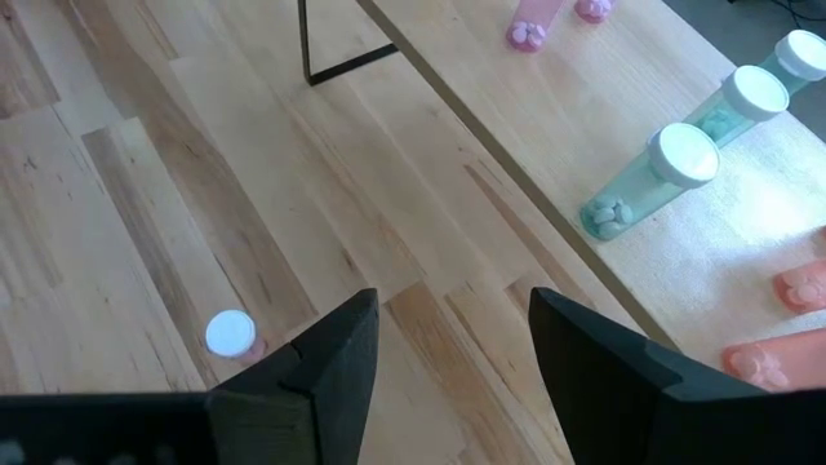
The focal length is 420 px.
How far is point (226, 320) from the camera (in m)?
0.241
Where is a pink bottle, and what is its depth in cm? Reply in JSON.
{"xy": [798, 283], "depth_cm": 20.6}
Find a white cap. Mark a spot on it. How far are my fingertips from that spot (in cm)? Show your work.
Where the fingertips would meet: at (462, 304), depth ≈ 10.9 cm
White cap: at (684, 154), depth ≈ 15.5 cm
Ahead = object depth - fingertip depth = 15.5 - 10.9 = 4.6 cm
Right of the fingertips ≈ 8.7 cm
Down from the fingertips ≈ -4.8 cm
Straight-line distance = √(ahead² + right² + down²) = √(4.6² + 8.7² + (-4.8)²) = 10.9 cm
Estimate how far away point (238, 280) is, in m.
0.311
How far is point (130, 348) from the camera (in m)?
0.280
